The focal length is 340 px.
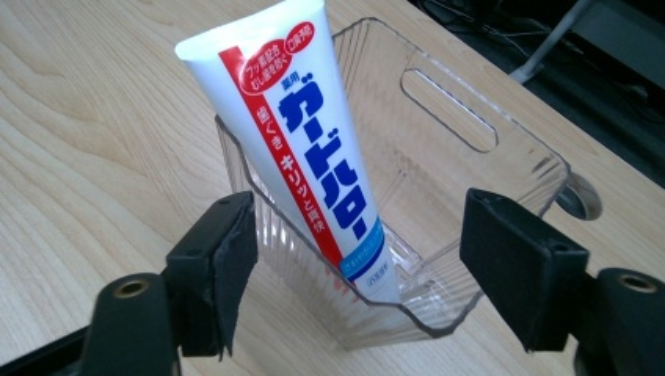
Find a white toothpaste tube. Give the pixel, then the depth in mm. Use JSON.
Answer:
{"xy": [314, 149], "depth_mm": 129}

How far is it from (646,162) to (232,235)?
1.870 meters

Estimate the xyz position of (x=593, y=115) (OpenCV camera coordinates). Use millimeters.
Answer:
(1151, -320, 1488)

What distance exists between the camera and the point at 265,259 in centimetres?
20.2

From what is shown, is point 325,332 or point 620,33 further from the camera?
point 620,33

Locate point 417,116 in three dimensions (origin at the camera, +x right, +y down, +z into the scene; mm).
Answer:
(43, -36, 172)

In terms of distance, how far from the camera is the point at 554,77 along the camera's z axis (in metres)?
1.575

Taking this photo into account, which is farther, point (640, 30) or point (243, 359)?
point (640, 30)

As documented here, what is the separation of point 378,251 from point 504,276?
85 millimetres

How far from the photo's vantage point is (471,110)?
0.151 metres

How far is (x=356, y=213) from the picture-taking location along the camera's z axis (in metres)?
0.149

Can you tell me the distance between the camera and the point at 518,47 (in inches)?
62.68

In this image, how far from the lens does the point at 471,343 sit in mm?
207

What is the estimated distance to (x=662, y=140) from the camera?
149.4 centimetres

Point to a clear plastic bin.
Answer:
[471,133]

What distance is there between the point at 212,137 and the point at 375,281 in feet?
0.515

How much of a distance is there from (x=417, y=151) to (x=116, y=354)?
0.164m

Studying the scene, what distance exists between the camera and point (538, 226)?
0.077 m

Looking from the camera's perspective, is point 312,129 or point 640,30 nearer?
point 312,129
